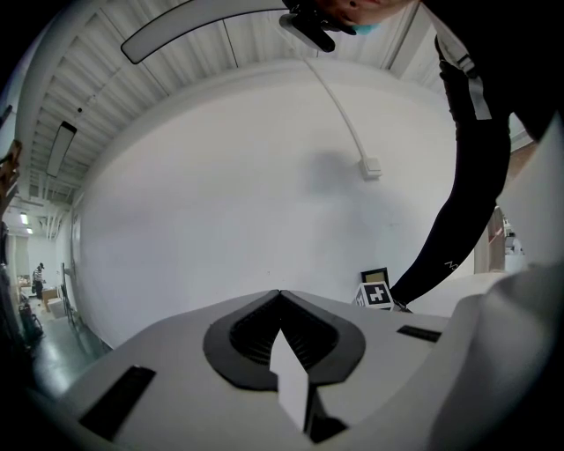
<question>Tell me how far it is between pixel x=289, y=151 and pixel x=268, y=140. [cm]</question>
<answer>12.1 cm.</answer>
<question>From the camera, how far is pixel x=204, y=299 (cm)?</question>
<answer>50.7 cm.</answer>
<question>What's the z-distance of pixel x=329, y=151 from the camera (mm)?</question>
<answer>533 mm.</answer>
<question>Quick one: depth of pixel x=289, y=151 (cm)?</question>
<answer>54.5 cm.</answer>
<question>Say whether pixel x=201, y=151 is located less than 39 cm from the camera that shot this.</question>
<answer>Nope.</answer>
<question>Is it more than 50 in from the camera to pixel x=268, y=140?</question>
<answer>Nope.</answer>
